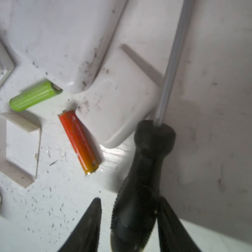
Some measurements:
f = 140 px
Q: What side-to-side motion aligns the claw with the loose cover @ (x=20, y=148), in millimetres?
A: Should be 95 mm left.
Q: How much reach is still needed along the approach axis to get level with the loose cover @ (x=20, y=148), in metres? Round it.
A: 0.04 m forward.
